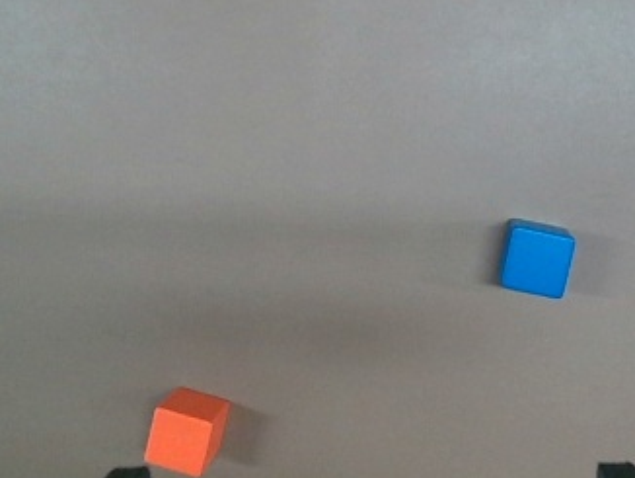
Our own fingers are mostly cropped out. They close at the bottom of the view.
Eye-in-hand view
From the fingertips, the distance to the blue cube comes to 433 millimeters.
